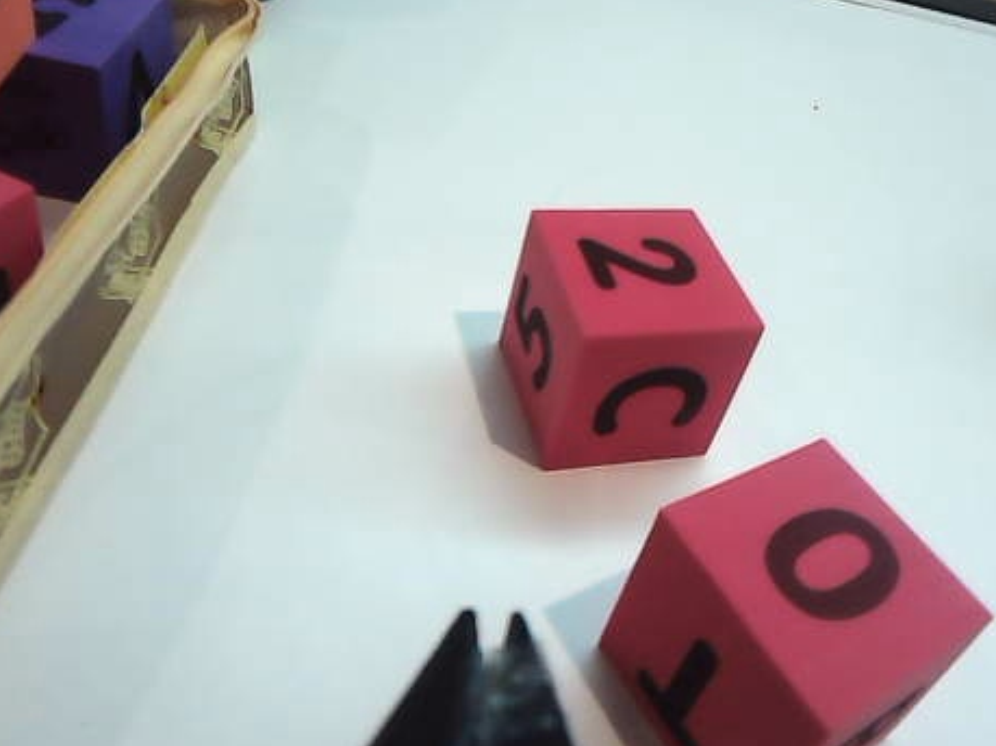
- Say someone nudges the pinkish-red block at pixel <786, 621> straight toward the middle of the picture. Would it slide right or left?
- left
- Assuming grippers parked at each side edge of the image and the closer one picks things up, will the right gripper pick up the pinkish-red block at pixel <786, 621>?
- yes
